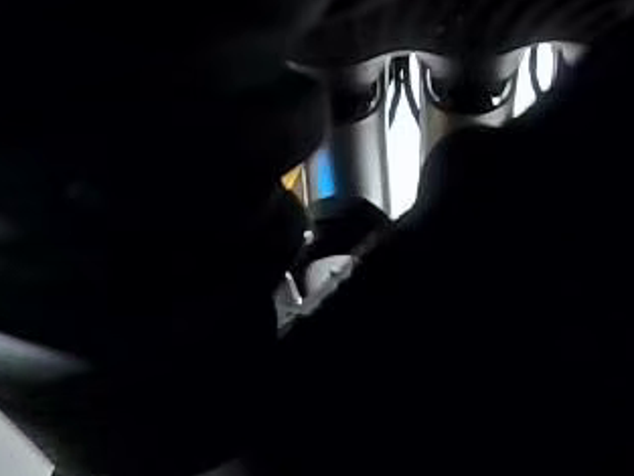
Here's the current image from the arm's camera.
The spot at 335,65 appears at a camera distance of 3.8 inches.
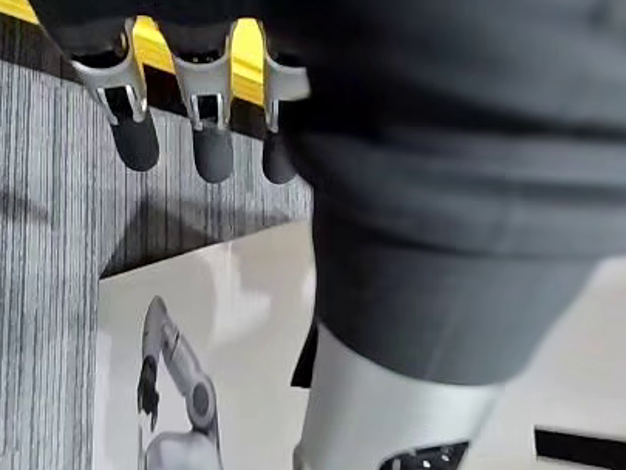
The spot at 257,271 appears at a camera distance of 12.7 inches.
